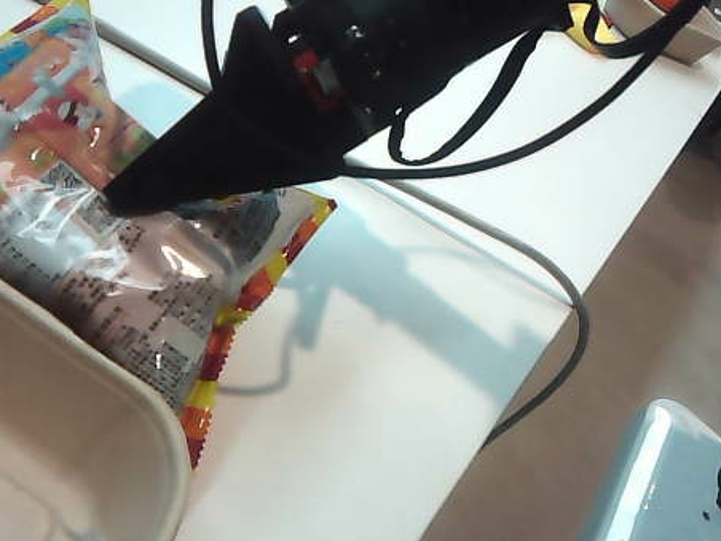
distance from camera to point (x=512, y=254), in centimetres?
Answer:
That's 49.2 centimetres.
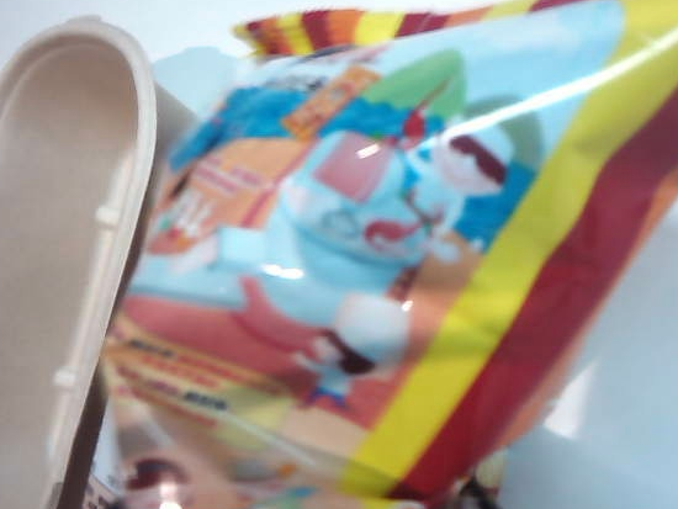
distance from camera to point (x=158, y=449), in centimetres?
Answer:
That's 8.0 centimetres.
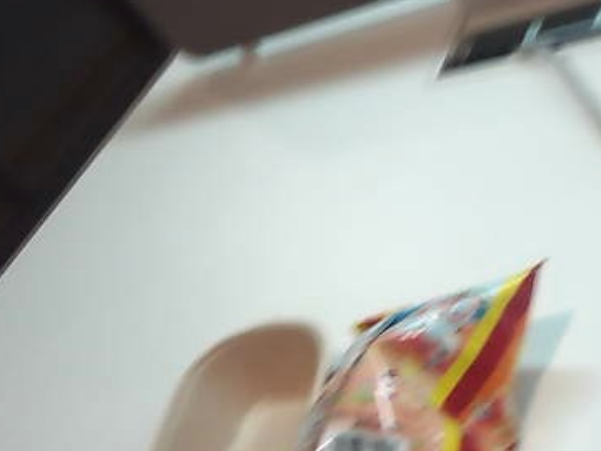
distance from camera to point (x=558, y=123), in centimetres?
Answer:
That's 52.1 centimetres.
